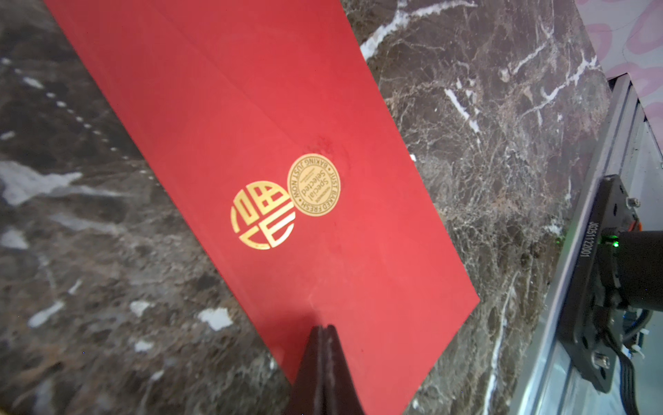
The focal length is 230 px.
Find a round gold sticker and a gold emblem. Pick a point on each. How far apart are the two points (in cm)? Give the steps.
Round gold sticker: at (314, 185), depth: about 10.3 cm
Gold emblem: at (262, 214), depth: about 9.2 cm
Gap in the image plane: about 2.3 cm
Depth gap = 10.3 - 9.2 = 1.1 cm
Total distance = sqrt(gap in the image plane^2 + depth gap^2) = sqrt(2.3^2 + 1.1^2) = 2.5 cm
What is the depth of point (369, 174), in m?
0.117
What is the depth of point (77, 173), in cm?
7.2
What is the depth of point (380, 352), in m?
0.110
